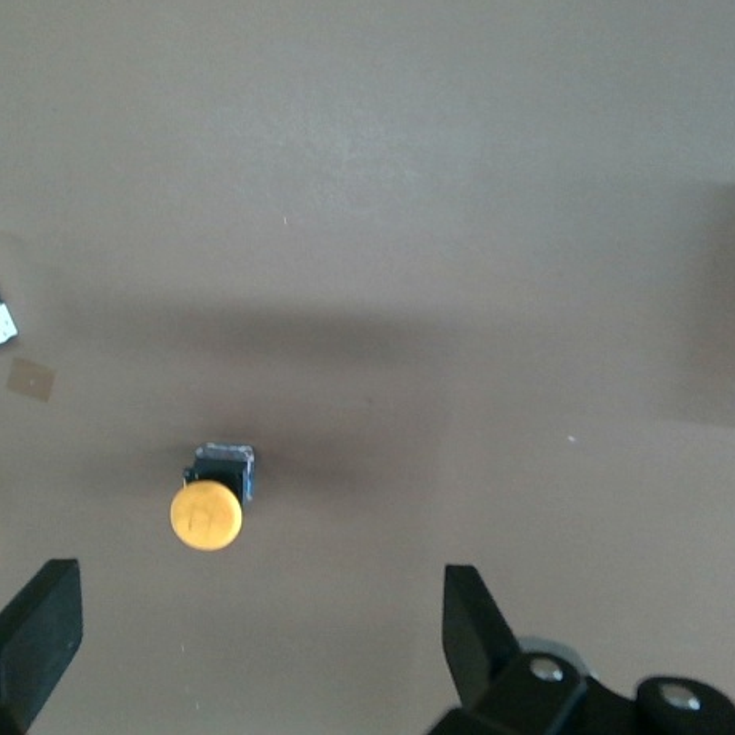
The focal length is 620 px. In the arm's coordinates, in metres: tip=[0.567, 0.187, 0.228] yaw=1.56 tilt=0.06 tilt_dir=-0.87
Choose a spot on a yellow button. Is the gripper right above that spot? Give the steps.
Yellow button: pixel (203, 510)
Where the gripper would land: (305, 389)
Gap right in the picture ≈ -0.052 m
Gap up in the picture ≈ -0.050 m
Picture right, in the arm's axes = (cos(yaw), sin(yaw)) = (cos(1.56), sin(1.56)) = (0.011, 1.000)
Picture up, in the arm's axes = (-sin(yaw), cos(yaw)) = (-1.000, 0.011)
Move = gap right * picture right + gap up * picture up = -0.052 * (0.011, 1.000) + (-0.050) * (-1.000, 0.011) = (0.049, -0.053) m
New position = tip + move = (0.567, 0.187) + (0.049, -0.053) = (0.616, 0.134) m
Distance to move = sqrt(0.049^2 + (-0.053)^2) = 0.072 m
Lined up (within 0.02 m)? 0.072 >= 0.02, so no
